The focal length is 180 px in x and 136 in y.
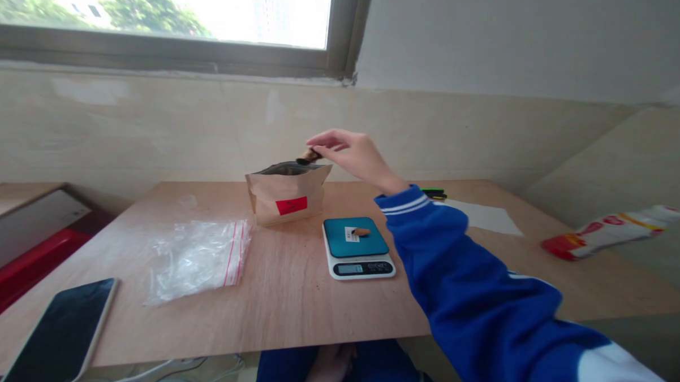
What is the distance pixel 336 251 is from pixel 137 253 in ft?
1.352

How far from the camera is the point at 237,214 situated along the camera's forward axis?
1.526 feet

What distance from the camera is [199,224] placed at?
350mm

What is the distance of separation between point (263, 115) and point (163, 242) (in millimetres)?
438

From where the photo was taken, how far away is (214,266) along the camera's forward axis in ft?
0.981

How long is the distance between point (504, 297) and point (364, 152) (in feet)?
0.787

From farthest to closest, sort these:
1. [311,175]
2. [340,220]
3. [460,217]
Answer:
[340,220] > [311,175] > [460,217]

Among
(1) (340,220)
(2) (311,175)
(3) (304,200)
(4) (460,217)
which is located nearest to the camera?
(4) (460,217)

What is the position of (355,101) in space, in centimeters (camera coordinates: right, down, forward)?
(3.6, -29.7, 45.6)

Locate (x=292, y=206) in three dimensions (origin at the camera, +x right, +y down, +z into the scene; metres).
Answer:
(-0.105, 0.045, 0.388)

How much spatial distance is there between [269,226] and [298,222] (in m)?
0.074

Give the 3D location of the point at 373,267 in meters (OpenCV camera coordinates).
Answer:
(0.066, 0.206, 0.378)

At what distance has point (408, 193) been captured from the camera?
0.230 m

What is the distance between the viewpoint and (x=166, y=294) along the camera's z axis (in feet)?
0.838

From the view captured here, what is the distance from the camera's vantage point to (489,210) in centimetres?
61.8

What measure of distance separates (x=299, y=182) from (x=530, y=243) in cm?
60.8

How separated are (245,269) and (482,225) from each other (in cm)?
62.2

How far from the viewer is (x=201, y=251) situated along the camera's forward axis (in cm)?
31.5

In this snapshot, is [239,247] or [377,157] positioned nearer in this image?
[377,157]

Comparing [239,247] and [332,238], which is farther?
[332,238]

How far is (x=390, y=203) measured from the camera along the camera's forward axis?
8.99 inches

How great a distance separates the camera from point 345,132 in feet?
0.772
